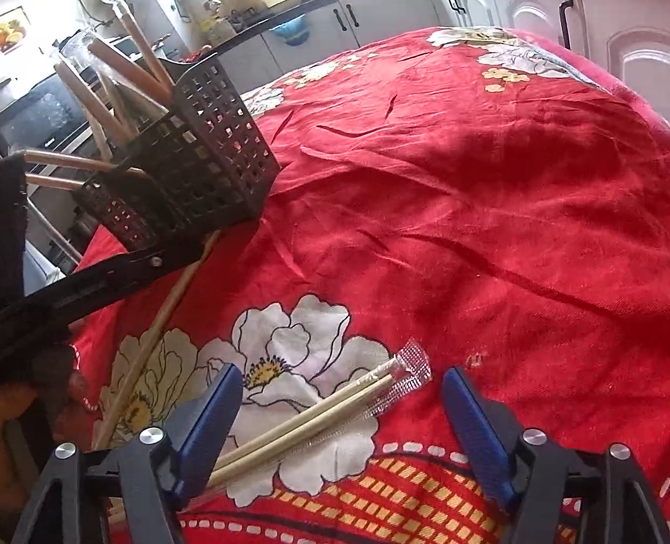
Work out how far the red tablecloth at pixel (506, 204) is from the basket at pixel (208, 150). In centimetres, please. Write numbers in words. Eighteen centimetres.
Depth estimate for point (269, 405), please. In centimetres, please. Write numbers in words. Thirteen centimetres.
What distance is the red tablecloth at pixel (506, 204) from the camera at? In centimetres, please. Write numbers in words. Fifteen centimetres.
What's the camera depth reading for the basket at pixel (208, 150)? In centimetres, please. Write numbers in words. Nineteen centimetres.
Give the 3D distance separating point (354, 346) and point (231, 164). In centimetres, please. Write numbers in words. Fifteen centimetres.
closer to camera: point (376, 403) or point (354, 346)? Point (376, 403).
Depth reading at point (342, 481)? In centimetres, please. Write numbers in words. Ten centimetres.
